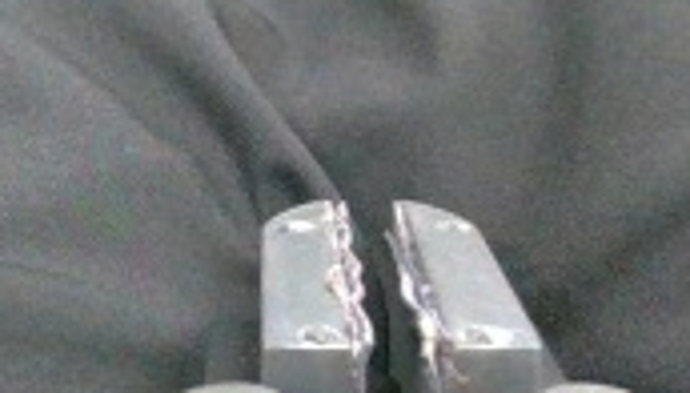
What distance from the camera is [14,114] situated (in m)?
0.12

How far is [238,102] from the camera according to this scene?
124 mm

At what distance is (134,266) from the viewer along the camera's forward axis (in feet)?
0.36

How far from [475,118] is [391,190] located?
0.053 ft

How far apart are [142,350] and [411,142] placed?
1.86 inches

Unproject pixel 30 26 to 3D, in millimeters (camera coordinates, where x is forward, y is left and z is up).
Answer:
(134, 49, 27)

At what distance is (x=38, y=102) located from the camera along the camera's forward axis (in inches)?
4.84

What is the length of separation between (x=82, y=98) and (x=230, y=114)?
2.2 centimetres

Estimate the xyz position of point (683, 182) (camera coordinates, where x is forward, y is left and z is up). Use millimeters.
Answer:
(111, -42, 2)

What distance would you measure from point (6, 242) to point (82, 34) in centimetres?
3.9

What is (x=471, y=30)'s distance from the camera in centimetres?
13.2

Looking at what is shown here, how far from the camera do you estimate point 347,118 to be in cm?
12.5

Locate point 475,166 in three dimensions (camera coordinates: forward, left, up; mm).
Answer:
(123, -18, 4)

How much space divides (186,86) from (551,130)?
0.05m

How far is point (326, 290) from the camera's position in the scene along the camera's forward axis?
86 mm

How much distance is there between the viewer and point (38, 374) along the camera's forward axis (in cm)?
10.0

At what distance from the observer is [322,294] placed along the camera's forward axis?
0.09m

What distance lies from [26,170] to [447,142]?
5.8 centimetres
